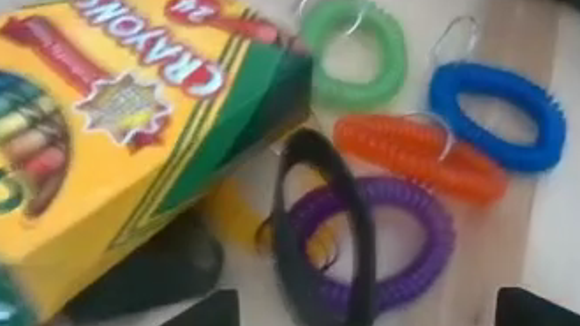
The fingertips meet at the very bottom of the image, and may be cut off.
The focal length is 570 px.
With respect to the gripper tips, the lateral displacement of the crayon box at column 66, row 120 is 7.2 centimetres to the left.
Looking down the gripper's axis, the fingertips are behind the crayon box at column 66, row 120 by 3.9 centimetres.
